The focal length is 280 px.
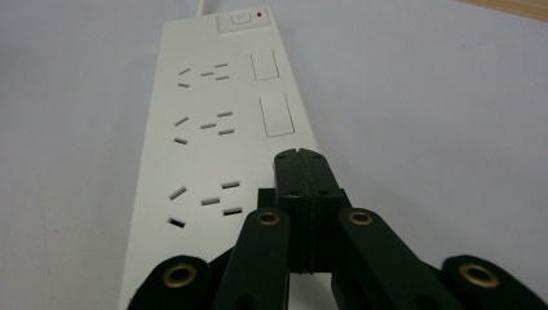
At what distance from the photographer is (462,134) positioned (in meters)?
0.156

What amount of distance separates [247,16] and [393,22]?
122 millimetres

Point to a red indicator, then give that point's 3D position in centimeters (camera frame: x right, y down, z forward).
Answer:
(260, 13), at (-1.0, -10.3, 20.5)

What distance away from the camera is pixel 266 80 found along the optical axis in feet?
0.528

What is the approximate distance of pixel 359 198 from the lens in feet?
0.454

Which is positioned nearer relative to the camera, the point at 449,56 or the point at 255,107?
the point at 255,107

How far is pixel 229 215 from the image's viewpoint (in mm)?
113

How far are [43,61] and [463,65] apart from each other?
1.101 ft

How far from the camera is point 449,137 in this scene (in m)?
0.156

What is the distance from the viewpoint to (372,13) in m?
0.242

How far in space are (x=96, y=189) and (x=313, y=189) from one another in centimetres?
13.5

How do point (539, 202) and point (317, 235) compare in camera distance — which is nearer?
point (317, 235)

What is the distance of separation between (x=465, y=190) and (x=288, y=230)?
113 mm

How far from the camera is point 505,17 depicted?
22.1 cm

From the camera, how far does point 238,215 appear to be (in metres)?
0.112

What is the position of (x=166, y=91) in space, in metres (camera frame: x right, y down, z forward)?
(-0.063, -0.037, 0.165)

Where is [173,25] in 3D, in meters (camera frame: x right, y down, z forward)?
(-0.075, -0.098, 0.211)

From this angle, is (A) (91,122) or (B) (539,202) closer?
(B) (539,202)
